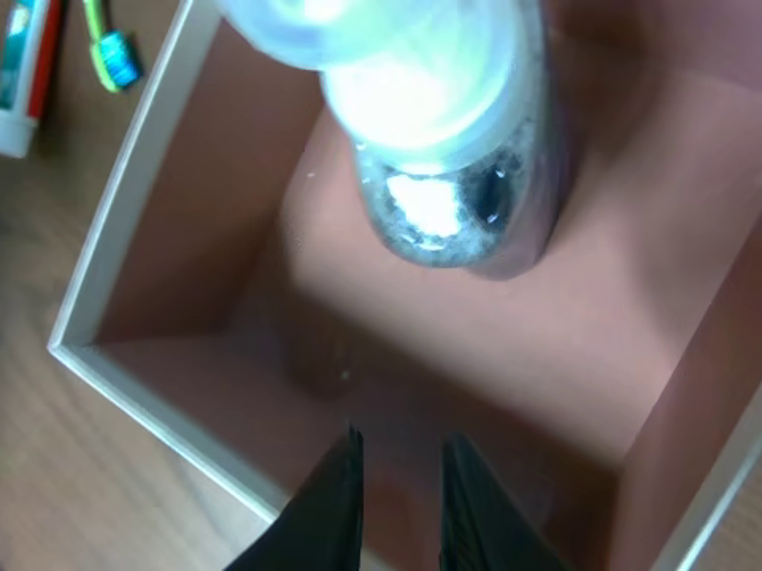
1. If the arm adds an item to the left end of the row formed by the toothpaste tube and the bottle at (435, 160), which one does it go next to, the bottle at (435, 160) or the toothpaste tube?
The toothpaste tube.
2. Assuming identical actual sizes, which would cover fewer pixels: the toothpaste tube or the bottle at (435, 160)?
The toothpaste tube.
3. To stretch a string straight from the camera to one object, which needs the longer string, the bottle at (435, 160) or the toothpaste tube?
The toothpaste tube.
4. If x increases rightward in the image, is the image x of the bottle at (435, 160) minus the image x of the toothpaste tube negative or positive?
Positive.
